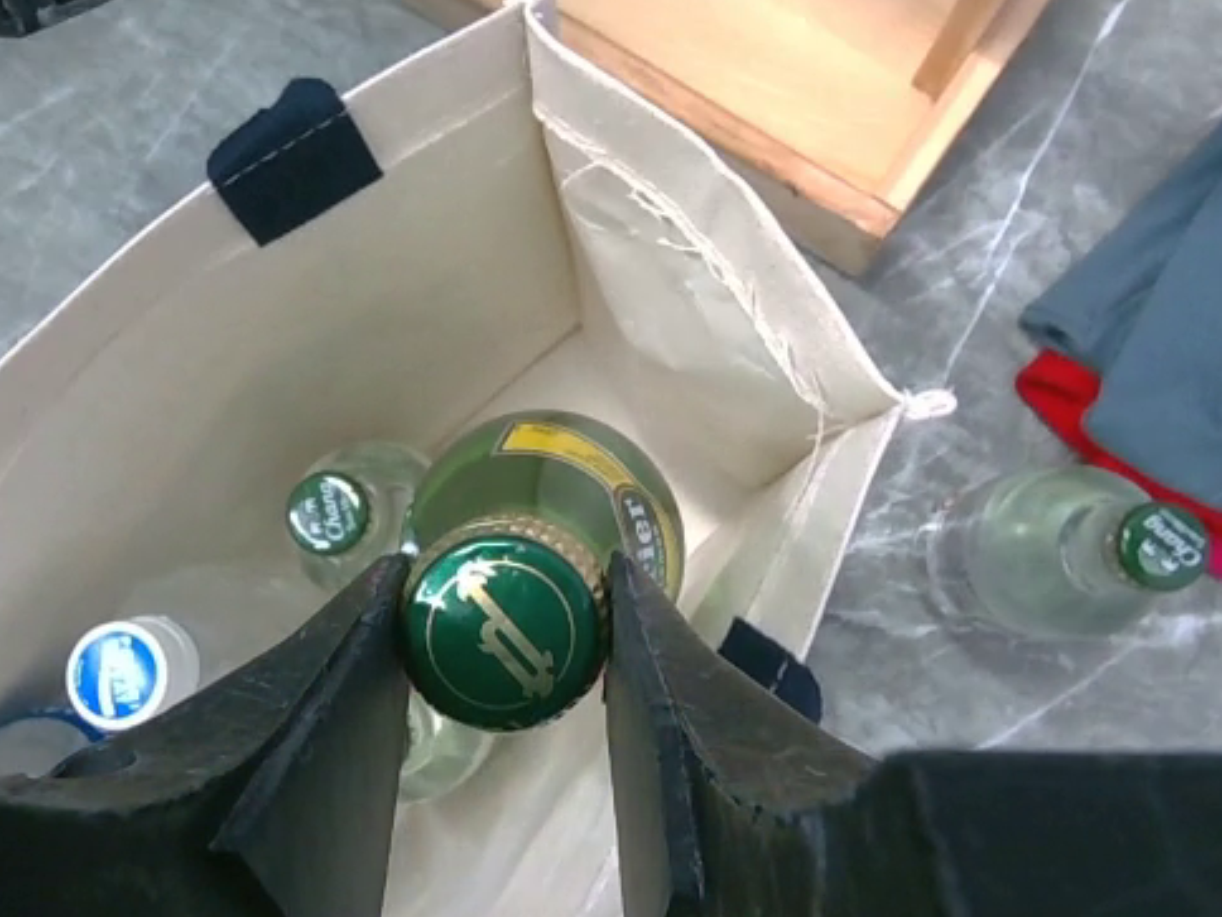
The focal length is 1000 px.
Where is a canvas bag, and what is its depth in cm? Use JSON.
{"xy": [417, 311], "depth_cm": 35.7}
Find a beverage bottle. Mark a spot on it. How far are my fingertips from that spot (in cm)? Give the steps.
Where the fingertips would meet: at (506, 579), depth ≈ 14.9 cm
Beverage bottle: at (1059, 551), depth ≈ 32.7 cm
Forward = object depth - fingertip depth = 32.7 - 14.9 = 17.8 cm
Right of the fingertips ≈ 17.7 cm
Down from the fingertips ≈ 1.3 cm
Straight-line distance = √(forward² + right² + down²) = √(17.8² + 17.7² + 1.3²) = 25.1 cm
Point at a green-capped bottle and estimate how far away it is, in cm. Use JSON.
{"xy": [518, 658], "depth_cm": 10.1}
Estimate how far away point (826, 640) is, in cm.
46.2
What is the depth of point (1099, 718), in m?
0.448
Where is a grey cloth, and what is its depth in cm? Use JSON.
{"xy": [1198, 309], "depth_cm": 41.7}
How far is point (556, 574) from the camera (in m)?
0.125
